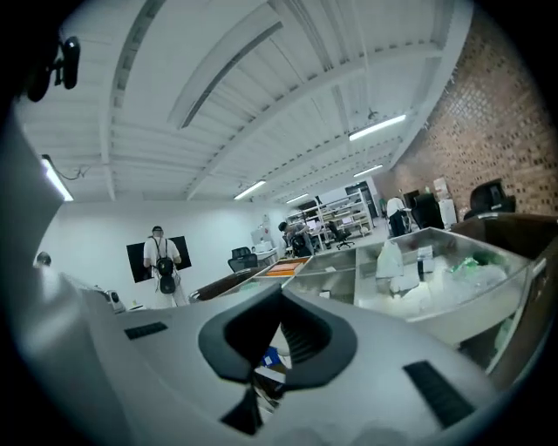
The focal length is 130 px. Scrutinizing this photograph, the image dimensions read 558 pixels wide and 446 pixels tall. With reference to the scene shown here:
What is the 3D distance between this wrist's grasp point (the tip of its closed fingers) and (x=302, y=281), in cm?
35.4

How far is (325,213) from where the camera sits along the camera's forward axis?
15.372 feet

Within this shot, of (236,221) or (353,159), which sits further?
(236,221)

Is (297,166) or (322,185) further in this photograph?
(322,185)

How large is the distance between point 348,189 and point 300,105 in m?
3.458

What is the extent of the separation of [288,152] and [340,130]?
4.074ft

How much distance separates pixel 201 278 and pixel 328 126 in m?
4.445

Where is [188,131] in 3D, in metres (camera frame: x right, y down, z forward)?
(-1.303, -1.254, 1.436)

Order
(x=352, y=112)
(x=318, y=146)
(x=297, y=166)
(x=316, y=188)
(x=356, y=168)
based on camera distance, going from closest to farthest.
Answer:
(x=352, y=112) → (x=318, y=146) → (x=297, y=166) → (x=356, y=168) → (x=316, y=188)

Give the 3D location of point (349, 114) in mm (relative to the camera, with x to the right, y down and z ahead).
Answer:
(1255, -1901, 1819)

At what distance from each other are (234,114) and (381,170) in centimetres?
454.5

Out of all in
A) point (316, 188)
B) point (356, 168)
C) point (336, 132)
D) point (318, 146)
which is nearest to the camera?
point (336, 132)

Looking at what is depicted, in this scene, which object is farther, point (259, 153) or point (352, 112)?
point (259, 153)

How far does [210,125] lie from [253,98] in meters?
0.712

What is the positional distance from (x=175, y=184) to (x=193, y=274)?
2234 mm

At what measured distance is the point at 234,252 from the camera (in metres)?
2.135

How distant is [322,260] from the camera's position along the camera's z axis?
59.7 cm

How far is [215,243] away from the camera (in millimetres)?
3474

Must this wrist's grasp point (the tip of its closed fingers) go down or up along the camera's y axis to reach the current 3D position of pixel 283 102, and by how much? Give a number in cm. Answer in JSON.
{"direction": "up", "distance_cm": 156.9}

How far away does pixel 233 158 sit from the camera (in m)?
2.490

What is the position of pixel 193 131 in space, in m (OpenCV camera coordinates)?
(-1.242, -1.268, 1.479)

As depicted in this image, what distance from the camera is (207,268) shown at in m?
3.040

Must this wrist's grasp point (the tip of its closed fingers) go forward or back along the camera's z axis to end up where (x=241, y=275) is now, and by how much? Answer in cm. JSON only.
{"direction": "forward", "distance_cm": 69.0}

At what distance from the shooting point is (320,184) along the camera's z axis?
4.575 metres

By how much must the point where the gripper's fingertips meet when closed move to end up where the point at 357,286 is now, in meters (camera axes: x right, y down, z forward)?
(0.171, 0.089, 0.129)

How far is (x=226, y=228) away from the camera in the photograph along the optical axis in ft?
12.790

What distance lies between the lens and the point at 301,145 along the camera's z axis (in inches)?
105.08
